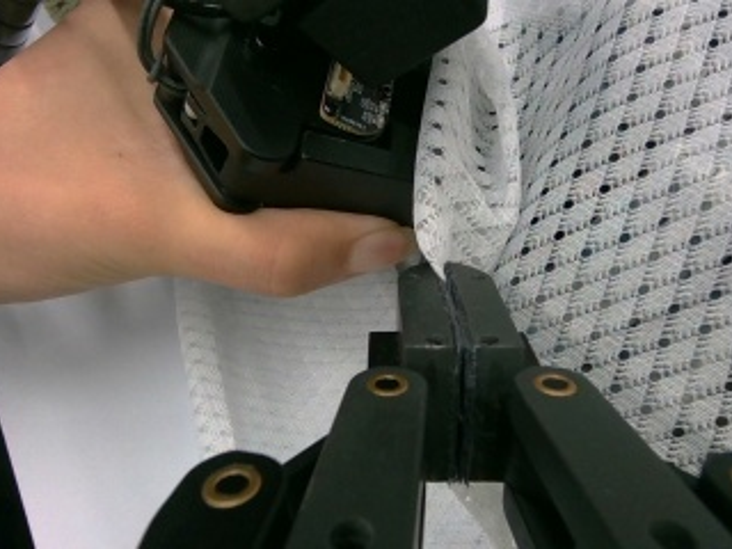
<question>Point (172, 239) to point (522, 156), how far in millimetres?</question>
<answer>100</answer>
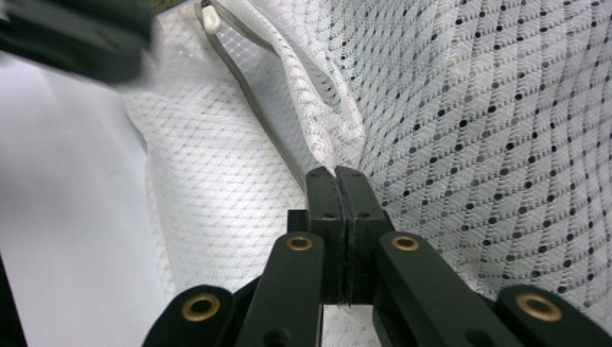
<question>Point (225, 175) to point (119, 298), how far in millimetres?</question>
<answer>85</answer>
